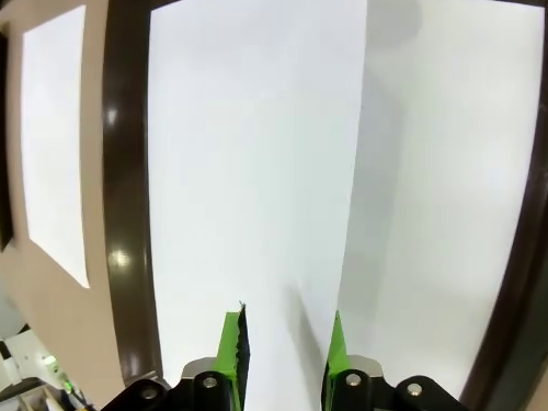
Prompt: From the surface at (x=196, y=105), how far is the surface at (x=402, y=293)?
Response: 15.7 cm

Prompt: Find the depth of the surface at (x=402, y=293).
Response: 16.9 cm

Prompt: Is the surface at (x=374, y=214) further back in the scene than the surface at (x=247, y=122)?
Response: nope

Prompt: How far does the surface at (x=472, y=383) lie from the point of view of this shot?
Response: 15.2 cm

